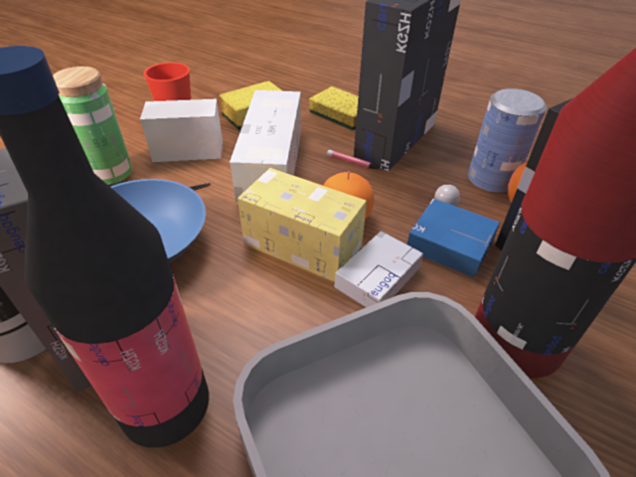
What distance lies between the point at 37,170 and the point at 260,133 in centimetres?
40.2

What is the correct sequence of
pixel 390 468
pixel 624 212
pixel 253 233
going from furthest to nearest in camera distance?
pixel 253 233 → pixel 390 468 → pixel 624 212

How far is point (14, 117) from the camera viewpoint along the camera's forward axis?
0.190 metres

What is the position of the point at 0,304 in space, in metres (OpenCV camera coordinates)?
(-0.264, 0.055, 0.377)

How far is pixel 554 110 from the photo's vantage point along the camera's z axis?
0.416 metres

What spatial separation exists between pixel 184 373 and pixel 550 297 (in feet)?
0.918

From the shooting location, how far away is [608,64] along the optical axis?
935mm

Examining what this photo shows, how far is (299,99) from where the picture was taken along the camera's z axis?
670mm

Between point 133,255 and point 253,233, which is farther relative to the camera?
point 253,233

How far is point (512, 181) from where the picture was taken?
563 millimetres

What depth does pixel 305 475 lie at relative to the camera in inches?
13.84

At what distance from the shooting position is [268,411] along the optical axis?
388mm

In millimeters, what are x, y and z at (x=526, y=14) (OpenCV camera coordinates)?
(530, -570, 1154)

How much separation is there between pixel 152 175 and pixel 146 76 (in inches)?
6.09

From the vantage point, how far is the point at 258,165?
0.546 metres

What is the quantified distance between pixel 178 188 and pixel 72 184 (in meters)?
0.344

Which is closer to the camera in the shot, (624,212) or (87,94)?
(624,212)
